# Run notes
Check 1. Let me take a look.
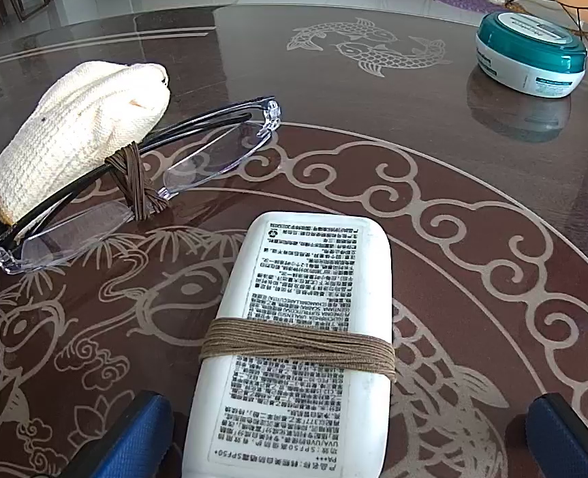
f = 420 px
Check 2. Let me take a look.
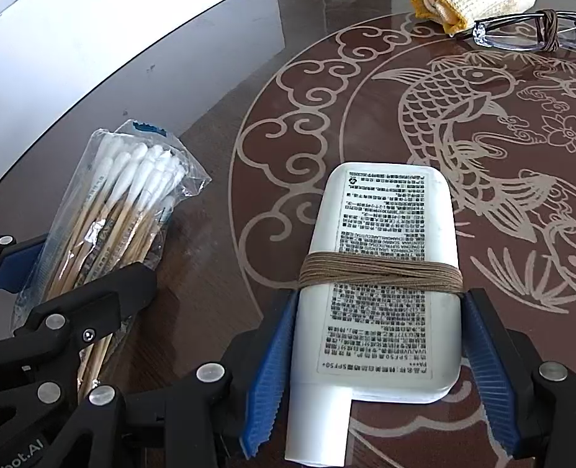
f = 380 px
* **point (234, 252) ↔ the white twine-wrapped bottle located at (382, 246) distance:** 6 centimetres
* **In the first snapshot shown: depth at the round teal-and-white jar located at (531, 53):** 20 centimetres
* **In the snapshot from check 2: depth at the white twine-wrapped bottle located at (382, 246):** 12 centimetres
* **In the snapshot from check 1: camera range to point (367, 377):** 10 centimetres
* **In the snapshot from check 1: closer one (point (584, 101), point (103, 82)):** Point (103, 82)
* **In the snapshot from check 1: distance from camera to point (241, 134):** 20 centimetres
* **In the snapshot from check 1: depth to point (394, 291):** 14 centimetres
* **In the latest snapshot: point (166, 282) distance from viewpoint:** 15 centimetres
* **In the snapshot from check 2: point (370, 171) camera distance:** 14 centimetres
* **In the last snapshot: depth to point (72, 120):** 24 centimetres
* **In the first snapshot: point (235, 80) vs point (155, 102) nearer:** Point (155, 102)
